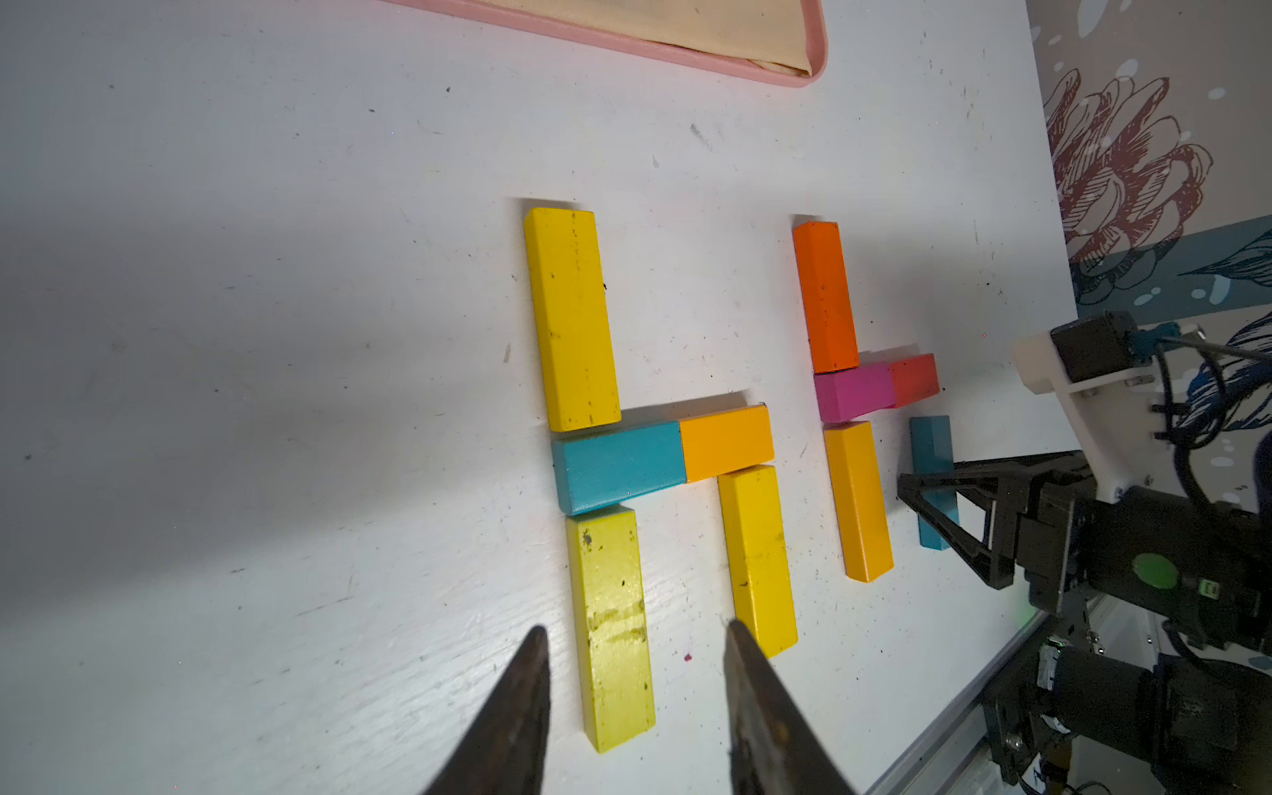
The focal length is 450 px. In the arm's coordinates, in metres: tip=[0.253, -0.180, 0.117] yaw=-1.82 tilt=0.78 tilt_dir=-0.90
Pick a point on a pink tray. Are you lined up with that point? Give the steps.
Pink tray: pixel (589, 34)
Spot straight below the gripper: (503, 549)
Error right in the image ≈ 0.030 m
Error up in the image ≈ 0.223 m
Image right, in the arm's axes = (cos(yaw), sin(yaw)) = (cos(-1.82), sin(-1.82)) = (-0.247, -0.969)
Image up, in the arm's axes = (-sin(yaw), cos(yaw)) = (0.969, -0.247)
Move = error right × image right + error up × image up = 0.030 × (-0.247, -0.969) + 0.223 × (0.969, -0.247) = (0.209, -0.084) m
Goal = tip + move = (0.253, -0.180) + (0.209, -0.084) = (0.462, -0.264) m
Distance to move = √(0.209² + (-0.084)²) = 0.225 m
Lined up (within 0.02 m)? 0.225 ≥ 0.02, so no
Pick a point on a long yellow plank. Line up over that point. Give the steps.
Long yellow plank: pixel (748, 489)
Spot straight below the gripper: (503, 549)
Error right in the image ≈ 0.122 m
Error up in the image ≈ 0.019 m
Image right, in the arm's axes = (cos(yaw), sin(yaw)) = (cos(-1.82), sin(-1.82)) = (-0.247, -0.969)
Image up, in the arm's axes = (-sin(yaw), cos(yaw)) = (0.969, -0.247)
Move = error right × image right + error up × image up = 0.122 × (-0.247, -0.969) + 0.019 × (0.969, -0.247) = (-0.012, -0.123) m
Goal = tip + move = (0.253, -0.180) + (-0.012, -0.123) = (0.241, -0.303) m
Distance to move = √((-0.012)² + (-0.123)²) = 0.124 m
Already lined up (within 0.02 m)? 0.124 ≥ 0.02, so no
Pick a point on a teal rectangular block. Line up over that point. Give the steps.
Teal rectangular block: pixel (620, 465)
Spot straight below the gripper: (503, 549)
Error right in the image ≈ 0.045 m
Error up in the image ≈ 0.032 m
Image right, in the arm's axes = (cos(yaw), sin(yaw)) = (cos(-1.82), sin(-1.82)) = (-0.247, -0.969)
Image up, in the arm's axes = (-sin(yaw), cos(yaw)) = (0.969, -0.247)
Move = error right × image right + error up × image up = 0.045 × (-0.247, -0.969) + 0.032 × (0.969, -0.247) = (0.020, -0.052) m
Goal = tip + move = (0.253, -0.180) + (0.020, -0.052) = (0.273, -0.232) m
Distance to move = √(0.020² + (-0.052)²) = 0.056 m
Already lined up (within 0.02 m)? 0.056 ≥ 0.02, so no
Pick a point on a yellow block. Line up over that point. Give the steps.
Yellow block: pixel (567, 283)
Spot straight below the gripper: (503, 549)
Error right in the image ≈ 0.020 m
Error up in the image ≈ 0.105 m
Image right, in the arm's axes = (cos(yaw), sin(yaw)) = (cos(-1.82), sin(-1.82)) = (-0.247, -0.969)
Image up, in the arm's axes = (-sin(yaw), cos(yaw)) = (0.969, -0.247)
Move = error right × image right + error up × image up = 0.020 × (-0.247, -0.969) + 0.105 × (0.969, -0.247) = (0.097, -0.045) m
Goal = tip + move = (0.253, -0.180) + (0.097, -0.045) = (0.350, -0.225) m
Distance to move = √(0.097² + (-0.045)²) = 0.107 m
Already lined up (within 0.02 m)? 0.107 ≥ 0.02, so no
